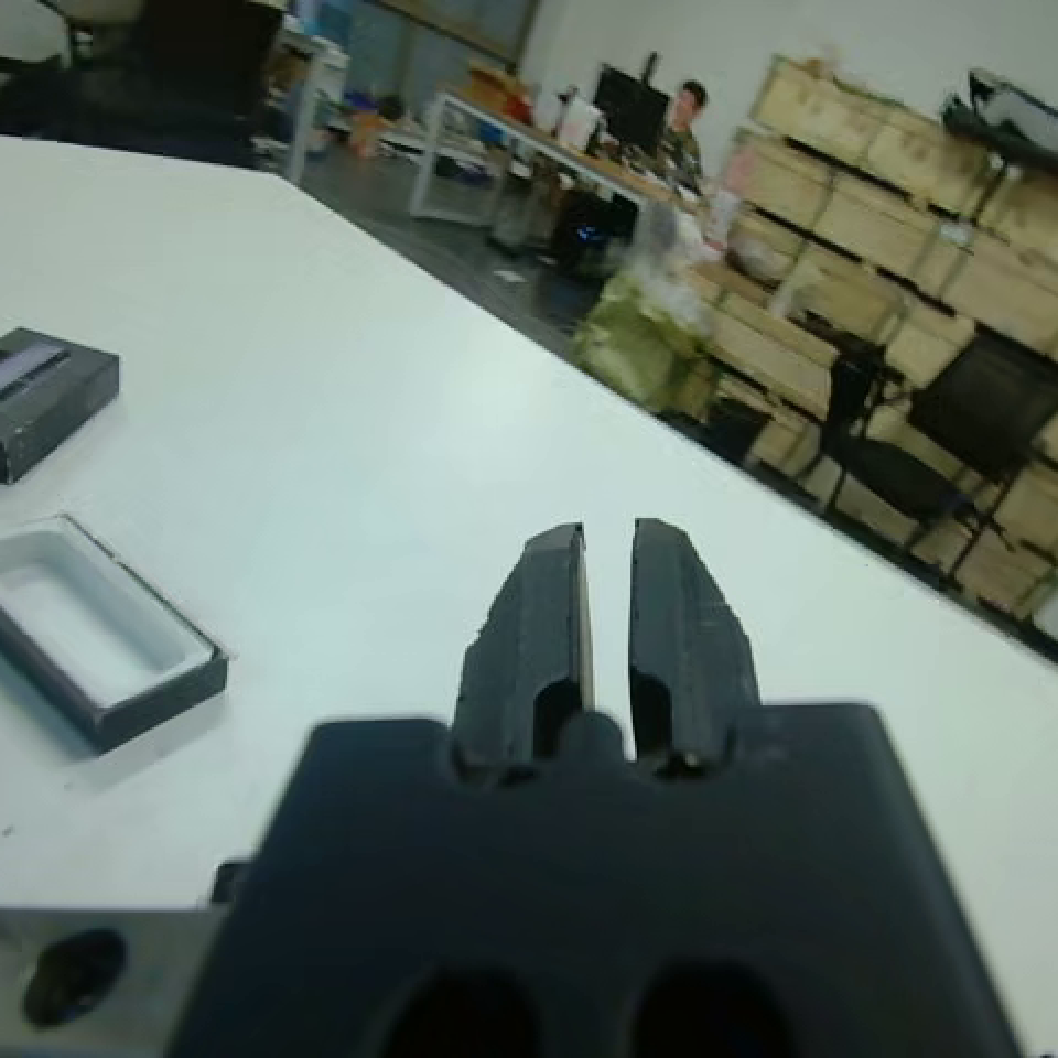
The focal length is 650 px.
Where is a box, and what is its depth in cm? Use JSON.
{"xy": [80, 627], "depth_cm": 25.7}
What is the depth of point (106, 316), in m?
0.450
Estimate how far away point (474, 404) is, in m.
0.566
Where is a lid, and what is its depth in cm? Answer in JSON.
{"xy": [5, 402], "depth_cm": 31.0}
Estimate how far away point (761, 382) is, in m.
2.622
